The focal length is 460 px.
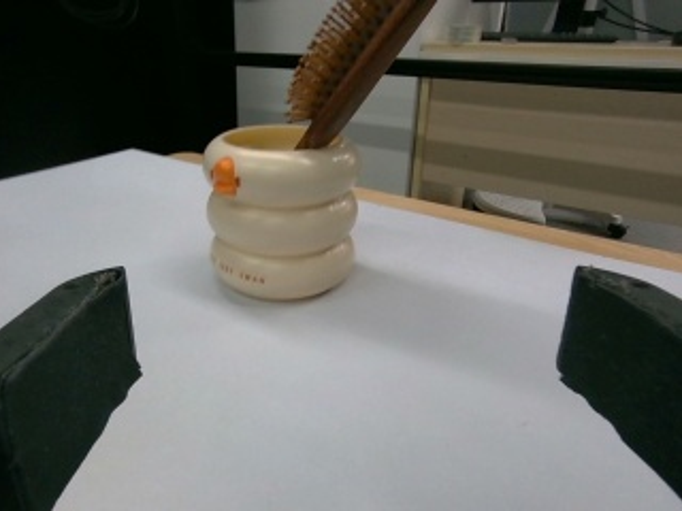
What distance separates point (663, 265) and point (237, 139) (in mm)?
377

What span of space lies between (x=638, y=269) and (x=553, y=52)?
104.2 cm

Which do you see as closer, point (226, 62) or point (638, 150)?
point (638, 150)

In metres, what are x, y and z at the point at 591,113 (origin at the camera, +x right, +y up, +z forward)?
(0.654, 0.372, 1.262)

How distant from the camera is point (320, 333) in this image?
10.90 inches

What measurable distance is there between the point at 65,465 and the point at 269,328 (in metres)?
0.210

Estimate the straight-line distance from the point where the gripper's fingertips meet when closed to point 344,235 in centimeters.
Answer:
19.7

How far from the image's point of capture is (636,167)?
126.3 centimetres

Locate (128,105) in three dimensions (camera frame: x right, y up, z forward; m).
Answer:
(-0.709, 0.502, 1.492)

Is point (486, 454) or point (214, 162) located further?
point (214, 162)

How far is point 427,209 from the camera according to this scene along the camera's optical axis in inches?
20.78

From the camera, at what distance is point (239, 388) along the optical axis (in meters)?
0.231

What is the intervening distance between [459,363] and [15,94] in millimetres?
1460

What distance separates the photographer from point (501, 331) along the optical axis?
0.287 metres

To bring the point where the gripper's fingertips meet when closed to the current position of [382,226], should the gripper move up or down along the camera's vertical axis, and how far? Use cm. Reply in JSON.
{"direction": "up", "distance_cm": 3.3}

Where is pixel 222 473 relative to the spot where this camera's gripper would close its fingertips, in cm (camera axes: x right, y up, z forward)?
(-4.9, -8.3, 7.4)

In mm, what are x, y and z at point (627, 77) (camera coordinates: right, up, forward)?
(552, 345, 935)

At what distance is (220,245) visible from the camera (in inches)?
11.96

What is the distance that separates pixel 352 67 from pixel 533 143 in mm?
1265

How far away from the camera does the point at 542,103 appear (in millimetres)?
1308

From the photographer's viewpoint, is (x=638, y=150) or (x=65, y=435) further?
(x=638, y=150)

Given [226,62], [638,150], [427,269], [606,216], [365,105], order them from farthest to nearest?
[606,216] → [365,105] → [226,62] → [638,150] → [427,269]

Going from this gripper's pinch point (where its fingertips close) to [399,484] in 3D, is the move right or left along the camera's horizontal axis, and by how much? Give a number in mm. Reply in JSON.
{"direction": "right", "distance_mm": 23}

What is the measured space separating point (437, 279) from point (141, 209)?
0.296 meters

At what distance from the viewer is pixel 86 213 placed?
0.435 meters

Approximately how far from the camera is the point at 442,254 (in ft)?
1.254

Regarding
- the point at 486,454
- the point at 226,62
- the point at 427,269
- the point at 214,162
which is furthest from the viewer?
the point at 226,62
